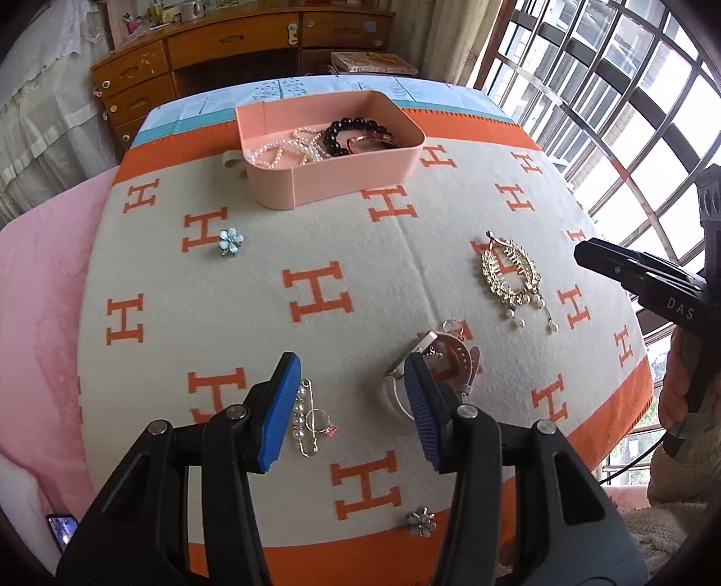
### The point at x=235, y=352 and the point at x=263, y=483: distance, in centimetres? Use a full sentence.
The 3D distance between the point at x=235, y=352 and the point at x=263, y=483 comes to 9.6 cm.

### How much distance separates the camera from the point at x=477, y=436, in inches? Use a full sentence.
From where the picture was taken, the point at x=477, y=436 is about 2.5 in away.

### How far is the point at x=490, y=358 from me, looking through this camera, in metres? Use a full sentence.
The depth of the point at x=490, y=358 is 0.199 m.

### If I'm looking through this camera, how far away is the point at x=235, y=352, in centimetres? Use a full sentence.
From where the picture was taken, the point at x=235, y=352 is about 18.1 cm away.

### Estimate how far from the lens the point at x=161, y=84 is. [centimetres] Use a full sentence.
The point at x=161, y=84 appears at a camera distance of 65.8 cm.

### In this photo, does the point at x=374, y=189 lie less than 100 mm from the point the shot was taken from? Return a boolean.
false

